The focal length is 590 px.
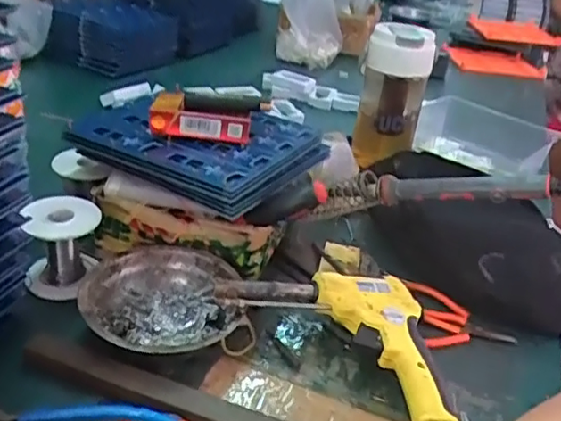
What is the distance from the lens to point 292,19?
113.8 centimetres

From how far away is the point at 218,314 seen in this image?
0.47 meters

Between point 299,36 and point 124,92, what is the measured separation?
0.44 m

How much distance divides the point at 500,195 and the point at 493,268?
0.11m

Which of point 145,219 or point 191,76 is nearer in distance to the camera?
point 145,219

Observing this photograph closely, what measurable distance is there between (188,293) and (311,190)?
139 millimetres

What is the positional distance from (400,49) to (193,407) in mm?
465

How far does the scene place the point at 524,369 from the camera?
1.612ft

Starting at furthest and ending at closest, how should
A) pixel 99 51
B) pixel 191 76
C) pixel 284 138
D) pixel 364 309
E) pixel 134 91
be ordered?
1. pixel 191 76
2. pixel 99 51
3. pixel 134 91
4. pixel 284 138
5. pixel 364 309

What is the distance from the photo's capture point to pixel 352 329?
1.558ft

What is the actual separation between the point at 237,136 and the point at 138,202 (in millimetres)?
106

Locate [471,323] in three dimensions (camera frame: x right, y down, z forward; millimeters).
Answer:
(168, 100, 519)

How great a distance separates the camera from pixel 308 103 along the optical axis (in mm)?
961

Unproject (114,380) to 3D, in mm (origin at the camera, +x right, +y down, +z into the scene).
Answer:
(-117, 120, 414)

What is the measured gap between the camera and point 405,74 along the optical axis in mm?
691

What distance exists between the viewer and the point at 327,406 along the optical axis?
1.407 ft

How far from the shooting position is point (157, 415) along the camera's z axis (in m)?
0.39

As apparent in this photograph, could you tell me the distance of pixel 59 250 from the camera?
1.641 feet

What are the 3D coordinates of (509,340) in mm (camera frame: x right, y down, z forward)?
(199, 113, 512)

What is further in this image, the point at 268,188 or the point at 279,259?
the point at 279,259

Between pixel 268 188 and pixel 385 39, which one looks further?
pixel 385 39

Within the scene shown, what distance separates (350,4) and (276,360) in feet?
3.42

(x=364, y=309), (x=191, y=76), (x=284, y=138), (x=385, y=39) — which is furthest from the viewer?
(x=191, y=76)
